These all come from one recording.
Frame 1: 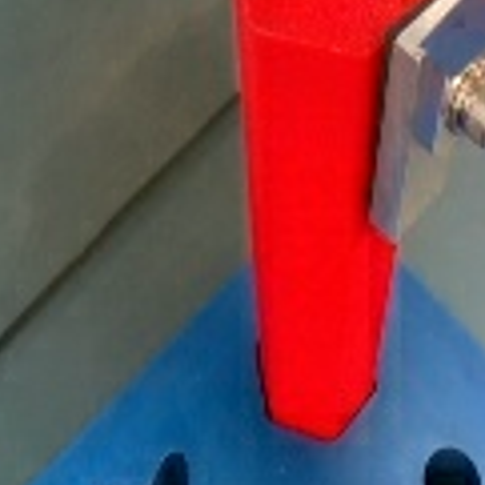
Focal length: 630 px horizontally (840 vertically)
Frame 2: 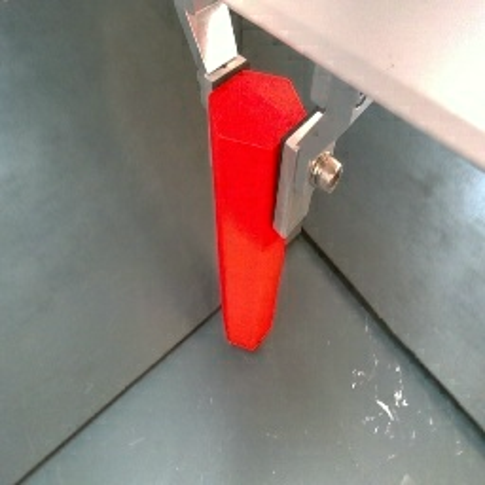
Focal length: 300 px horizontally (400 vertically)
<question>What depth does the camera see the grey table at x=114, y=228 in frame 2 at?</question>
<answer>approximately 21.6cm</answer>
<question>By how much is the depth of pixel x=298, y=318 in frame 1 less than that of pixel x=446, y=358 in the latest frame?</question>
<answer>5.9cm</answer>
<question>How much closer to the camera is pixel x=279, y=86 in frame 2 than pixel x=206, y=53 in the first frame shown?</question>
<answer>19.4cm</answer>
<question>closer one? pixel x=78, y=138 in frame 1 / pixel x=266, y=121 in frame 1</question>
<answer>pixel x=266, y=121 in frame 1</answer>
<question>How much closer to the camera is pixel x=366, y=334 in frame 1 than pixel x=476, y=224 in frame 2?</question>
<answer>5.2cm</answer>
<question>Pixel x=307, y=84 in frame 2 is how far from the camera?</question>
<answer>approximately 28.5cm</answer>
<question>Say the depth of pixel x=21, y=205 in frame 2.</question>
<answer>approximately 18.9cm</answer>
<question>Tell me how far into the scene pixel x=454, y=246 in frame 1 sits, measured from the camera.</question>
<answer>approximately 29.5cm</answer>
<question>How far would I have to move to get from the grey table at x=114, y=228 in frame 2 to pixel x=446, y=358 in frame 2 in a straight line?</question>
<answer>approximately 26.2cm</answer>
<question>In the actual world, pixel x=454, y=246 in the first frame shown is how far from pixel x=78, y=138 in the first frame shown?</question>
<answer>approximately 18.3cm</answer>
